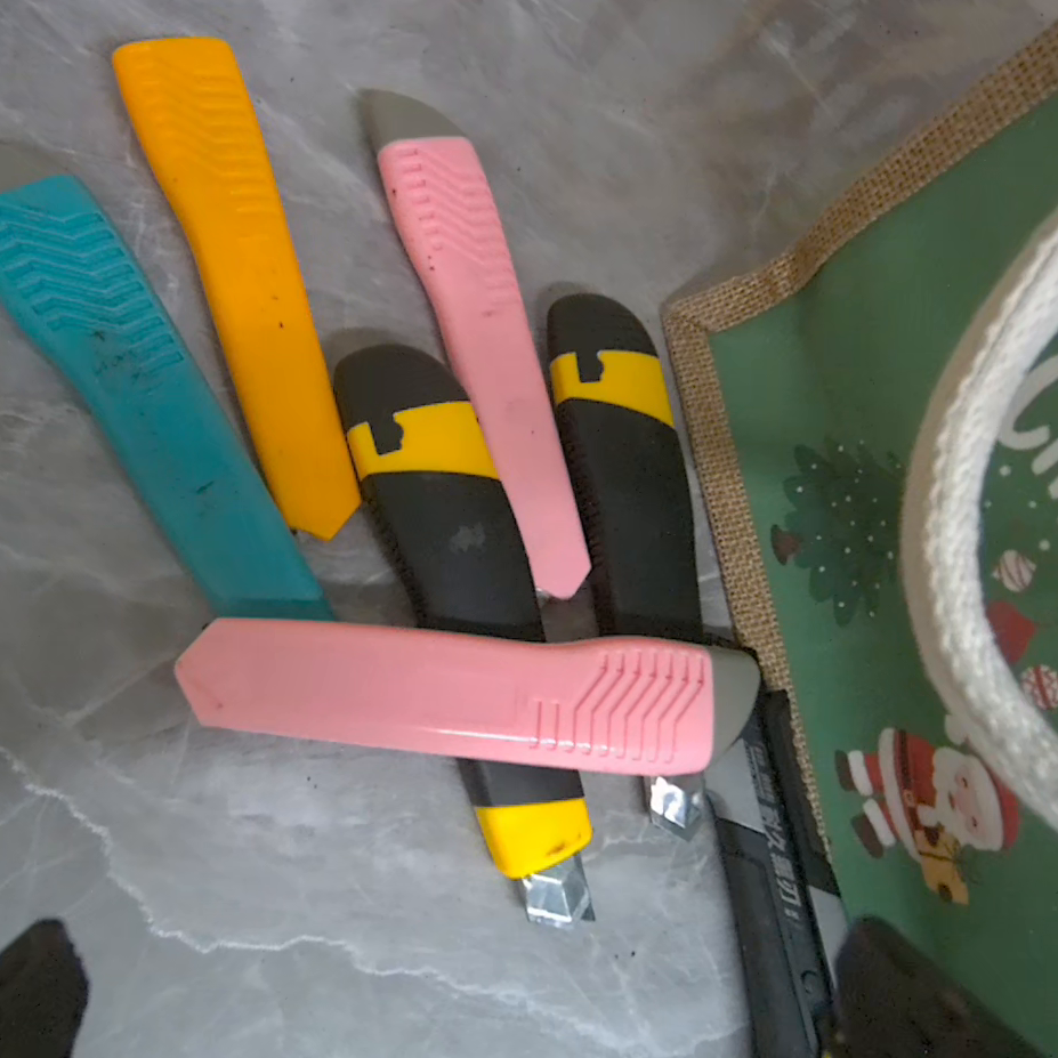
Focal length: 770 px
is the pink knife at pixel [425, 158] over 40 mm wide
True or false?
False.

The pink knife at pixel [425, 158] — real length? No need to be exact.
165 mm.

Estimate how far from the lens the pink knife at pixel [425, 158] is. No need to be exact.
243 mm.

